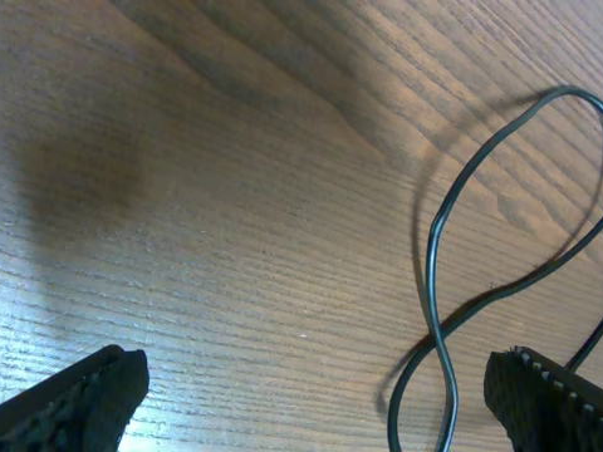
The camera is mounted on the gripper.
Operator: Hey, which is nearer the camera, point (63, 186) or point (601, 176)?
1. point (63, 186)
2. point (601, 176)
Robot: 1
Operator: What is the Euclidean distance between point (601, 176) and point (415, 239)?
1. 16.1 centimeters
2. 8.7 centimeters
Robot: 1
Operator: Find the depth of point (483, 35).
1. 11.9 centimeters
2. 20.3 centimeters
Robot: 2
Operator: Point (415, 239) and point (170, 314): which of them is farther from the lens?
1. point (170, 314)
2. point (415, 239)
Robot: 2
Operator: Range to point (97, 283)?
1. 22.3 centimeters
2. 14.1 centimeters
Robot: 2
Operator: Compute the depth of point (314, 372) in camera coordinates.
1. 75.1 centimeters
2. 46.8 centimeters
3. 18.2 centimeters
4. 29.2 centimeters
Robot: 3
